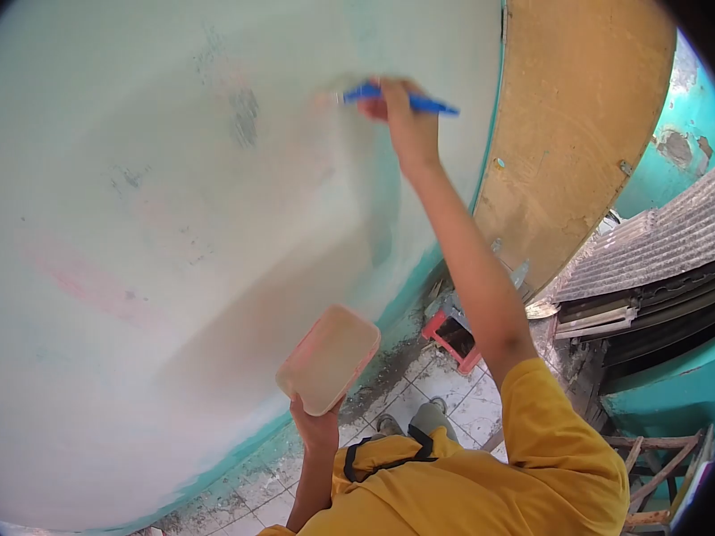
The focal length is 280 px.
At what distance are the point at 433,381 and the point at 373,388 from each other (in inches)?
12.22

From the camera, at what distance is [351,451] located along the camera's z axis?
507 millimetres

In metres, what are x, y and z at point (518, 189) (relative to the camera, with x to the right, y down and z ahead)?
(0.642, -0.309, 0.921)

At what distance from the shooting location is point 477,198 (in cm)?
117.8

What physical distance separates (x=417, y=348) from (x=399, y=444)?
3.110 feet

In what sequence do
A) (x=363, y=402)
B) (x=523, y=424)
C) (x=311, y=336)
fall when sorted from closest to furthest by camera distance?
1. (x=523, y=424)
2. (x=311, y=336)
3. (x=363, y=402)

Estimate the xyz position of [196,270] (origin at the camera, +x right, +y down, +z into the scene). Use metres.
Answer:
(-0.226, 0.003, 0.342)

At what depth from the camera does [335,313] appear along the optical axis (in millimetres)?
483

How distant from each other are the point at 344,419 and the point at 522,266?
108.8 cm

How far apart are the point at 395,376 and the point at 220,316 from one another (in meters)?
1.128

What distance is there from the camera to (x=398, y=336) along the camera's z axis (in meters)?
1.427

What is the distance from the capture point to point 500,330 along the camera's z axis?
29.3 centimetres

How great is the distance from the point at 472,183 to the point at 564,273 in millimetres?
1022

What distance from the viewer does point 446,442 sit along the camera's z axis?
0.475 m

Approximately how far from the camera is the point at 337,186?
471 mm

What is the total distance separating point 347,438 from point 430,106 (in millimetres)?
1403

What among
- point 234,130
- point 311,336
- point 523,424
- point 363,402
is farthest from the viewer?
point 363,402

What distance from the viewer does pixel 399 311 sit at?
4.714ft

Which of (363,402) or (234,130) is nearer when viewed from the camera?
(234,130)

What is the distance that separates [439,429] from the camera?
516mm

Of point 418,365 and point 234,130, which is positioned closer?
point 234,130

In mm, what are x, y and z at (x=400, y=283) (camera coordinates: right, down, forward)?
(164, 61, 1051)
